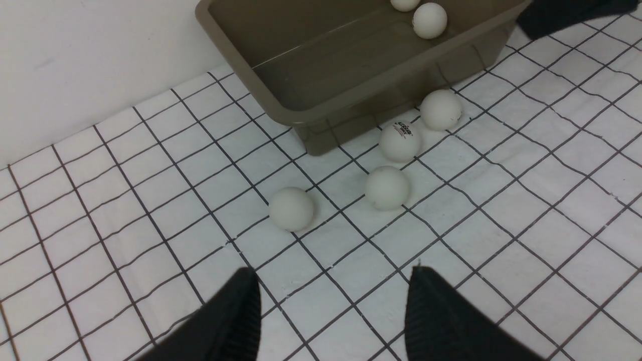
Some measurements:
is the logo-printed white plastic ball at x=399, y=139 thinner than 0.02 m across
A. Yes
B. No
B.
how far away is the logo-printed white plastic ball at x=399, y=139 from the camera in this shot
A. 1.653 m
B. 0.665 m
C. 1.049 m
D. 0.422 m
D.
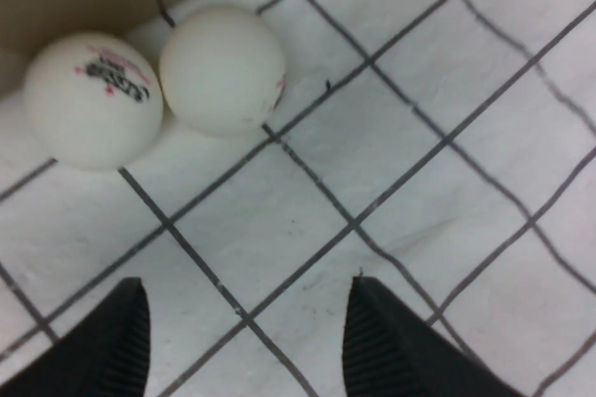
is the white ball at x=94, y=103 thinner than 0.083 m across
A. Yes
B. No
A.
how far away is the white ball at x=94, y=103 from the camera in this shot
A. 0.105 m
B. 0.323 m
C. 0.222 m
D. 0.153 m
D.
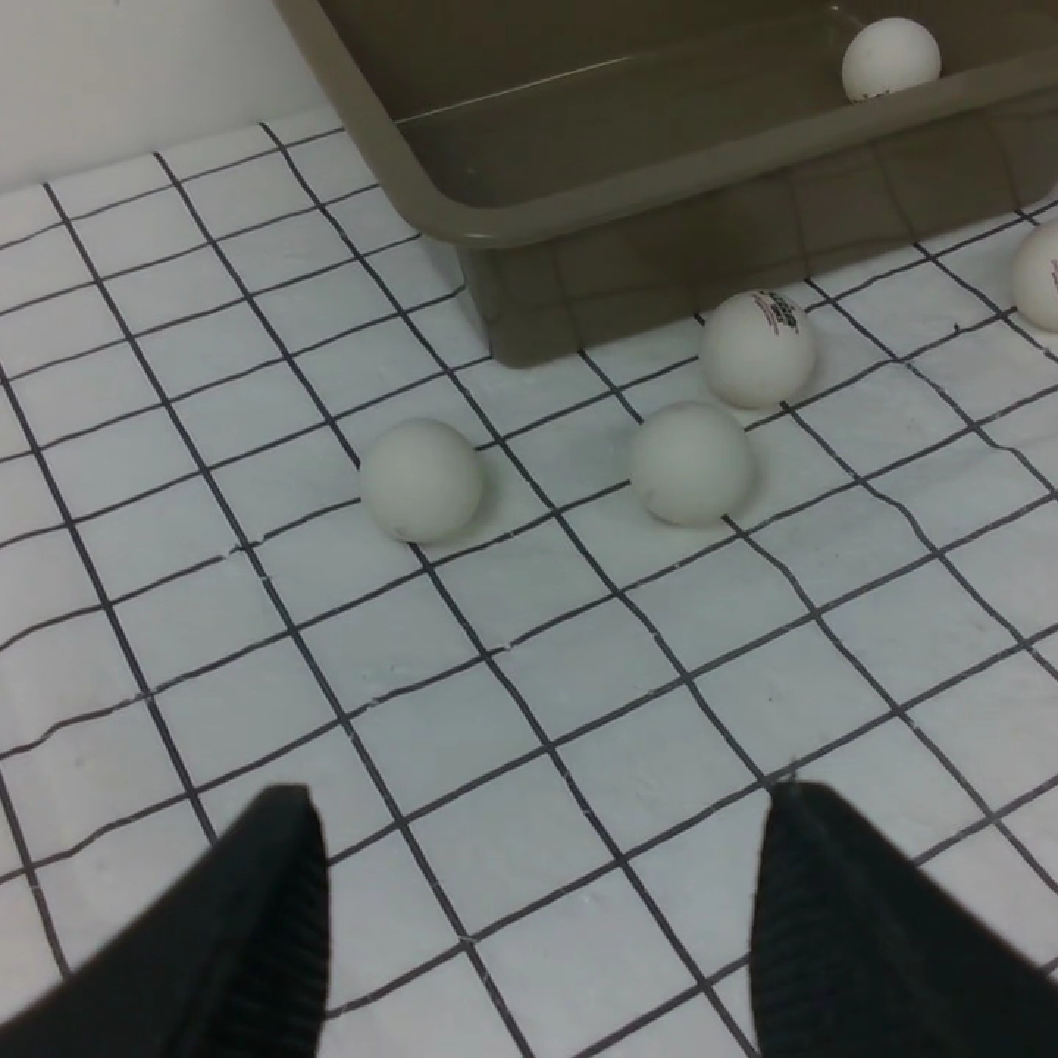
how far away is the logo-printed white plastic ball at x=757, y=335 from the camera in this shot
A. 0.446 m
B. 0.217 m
A.
